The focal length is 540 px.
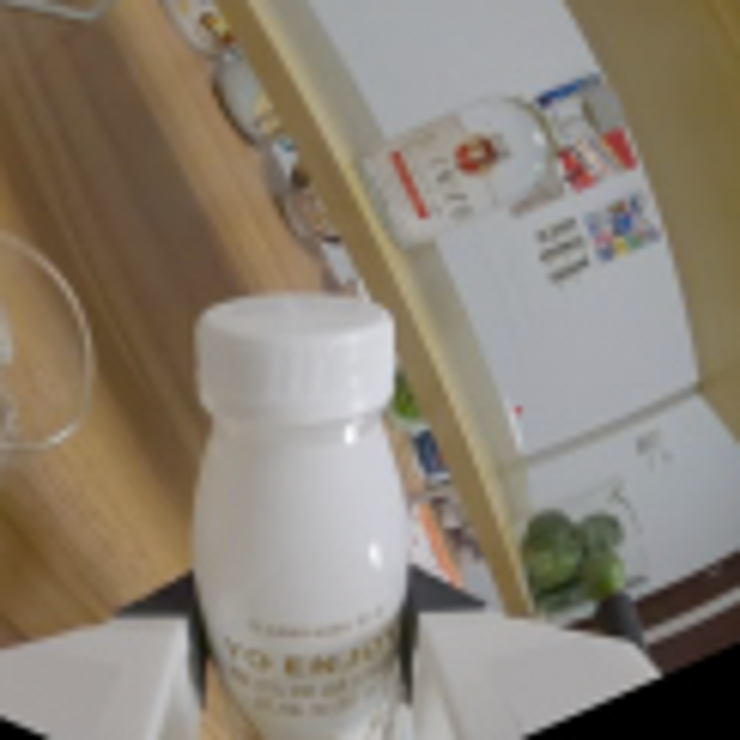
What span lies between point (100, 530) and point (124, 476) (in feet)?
0.111

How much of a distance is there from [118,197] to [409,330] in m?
0.235

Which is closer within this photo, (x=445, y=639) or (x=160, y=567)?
(x=445, y=639)

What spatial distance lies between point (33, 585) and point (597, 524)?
233mm

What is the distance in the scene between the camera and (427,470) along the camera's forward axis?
708mm

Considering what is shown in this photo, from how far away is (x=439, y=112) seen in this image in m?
1.777

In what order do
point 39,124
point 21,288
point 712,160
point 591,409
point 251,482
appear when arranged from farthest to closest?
point 591,409 → point 39,124 → point 712,160 → point 21,288 → point 251,482

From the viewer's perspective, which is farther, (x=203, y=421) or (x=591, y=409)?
(x=591, y=409)

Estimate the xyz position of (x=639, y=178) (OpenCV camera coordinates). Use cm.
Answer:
(107.6, -69.2, 176.5)

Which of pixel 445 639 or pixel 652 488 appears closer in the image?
pixel 445 639

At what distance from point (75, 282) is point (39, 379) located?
4.82 inches

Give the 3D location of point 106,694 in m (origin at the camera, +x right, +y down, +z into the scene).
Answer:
(-0.038, 0.053, 0.064)

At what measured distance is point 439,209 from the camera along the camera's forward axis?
17.1cm

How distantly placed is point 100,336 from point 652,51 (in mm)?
326

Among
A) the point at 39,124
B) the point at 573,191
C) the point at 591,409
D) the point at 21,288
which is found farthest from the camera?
the point at 591,409

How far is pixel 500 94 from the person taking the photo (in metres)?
1.719

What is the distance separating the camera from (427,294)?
213 mm

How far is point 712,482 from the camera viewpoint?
7.314 feet

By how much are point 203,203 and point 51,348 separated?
0.296 m

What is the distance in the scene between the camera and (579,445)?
0.392 meters

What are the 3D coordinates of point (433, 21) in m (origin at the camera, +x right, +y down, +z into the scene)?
(0.285, -1.261, 1.639)

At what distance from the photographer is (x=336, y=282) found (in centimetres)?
67.4

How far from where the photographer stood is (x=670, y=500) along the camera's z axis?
7.519 ft
